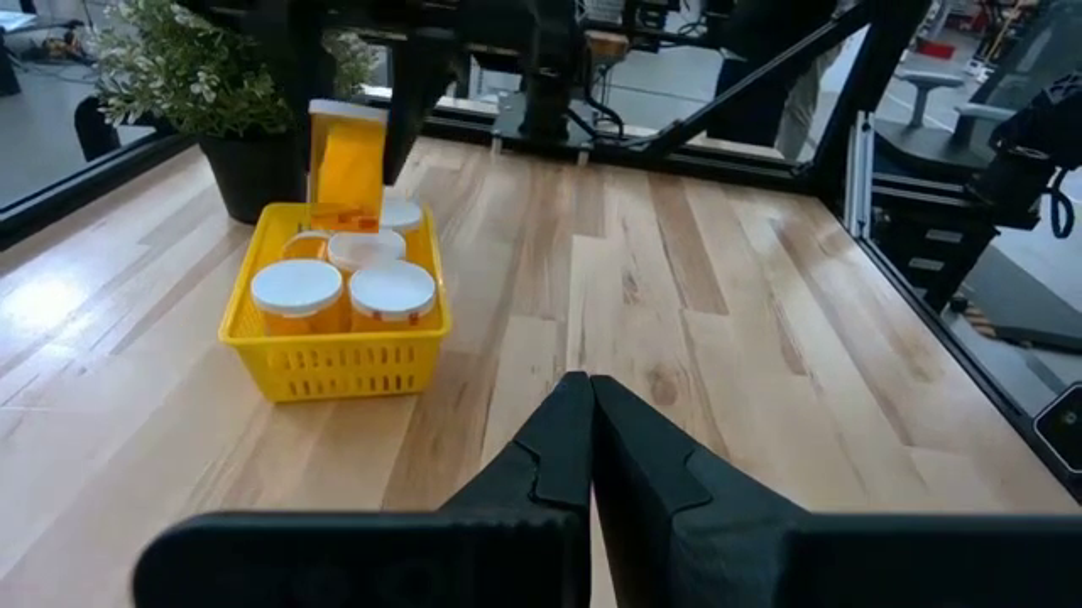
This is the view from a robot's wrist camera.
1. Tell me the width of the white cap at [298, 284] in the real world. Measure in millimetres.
45
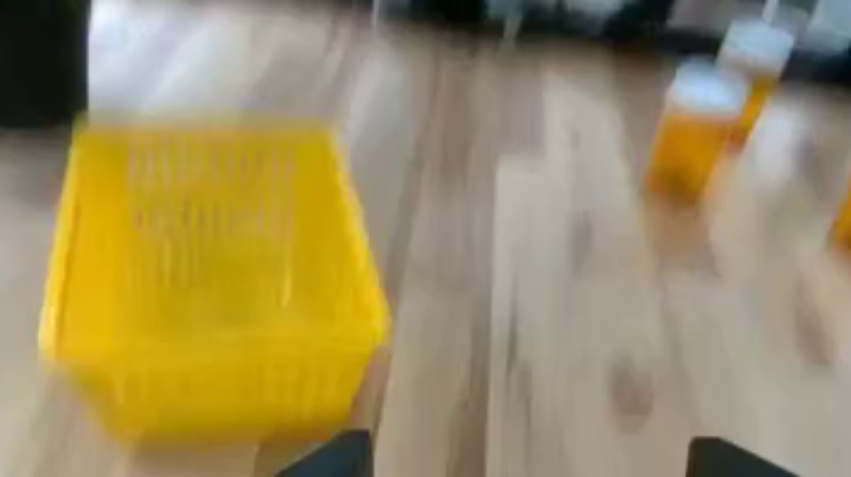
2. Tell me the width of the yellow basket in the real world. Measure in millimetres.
113
